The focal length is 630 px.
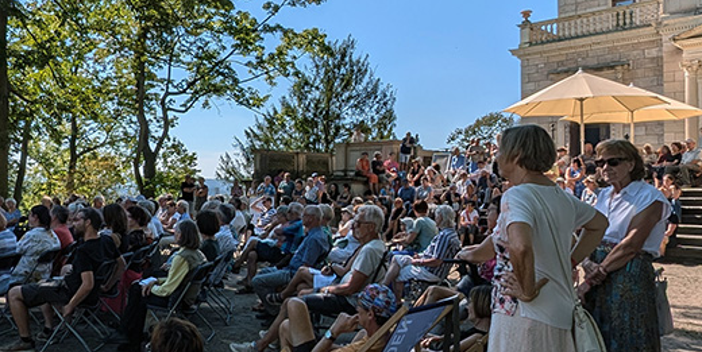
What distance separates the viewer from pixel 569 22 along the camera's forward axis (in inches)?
832

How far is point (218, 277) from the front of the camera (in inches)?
276

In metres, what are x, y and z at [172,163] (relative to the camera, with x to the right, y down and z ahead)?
(-7.81, -0.54, 26.97)

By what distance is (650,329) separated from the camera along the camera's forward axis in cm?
330

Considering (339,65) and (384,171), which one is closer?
(384,171)

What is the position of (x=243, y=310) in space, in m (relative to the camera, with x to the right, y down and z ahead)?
(-1.32, 1.64, 7.66)

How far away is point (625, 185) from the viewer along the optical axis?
3369mm

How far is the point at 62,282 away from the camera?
5.66m

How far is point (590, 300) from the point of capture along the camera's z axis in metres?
3.50

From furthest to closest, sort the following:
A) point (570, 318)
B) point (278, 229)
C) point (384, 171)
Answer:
point (384, 171) → point (278, 229) → point (570, 318)

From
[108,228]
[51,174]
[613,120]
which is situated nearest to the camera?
[108,228]

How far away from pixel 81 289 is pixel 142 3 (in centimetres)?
1091

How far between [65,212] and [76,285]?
1689 millimetres

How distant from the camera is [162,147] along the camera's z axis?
2540cm

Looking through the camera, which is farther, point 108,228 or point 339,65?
point 339,65

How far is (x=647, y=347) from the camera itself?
10.8 feet

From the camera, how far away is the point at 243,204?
16.0 meters

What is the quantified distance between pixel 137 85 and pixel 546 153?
21.5 meters

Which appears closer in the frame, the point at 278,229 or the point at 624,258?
the point at 624,258

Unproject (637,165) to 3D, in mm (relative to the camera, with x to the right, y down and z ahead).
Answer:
(1501, -60, 3358)

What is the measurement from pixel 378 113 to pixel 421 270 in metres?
29.3

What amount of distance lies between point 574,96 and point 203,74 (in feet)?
45.8

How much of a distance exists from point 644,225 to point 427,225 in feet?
14.1
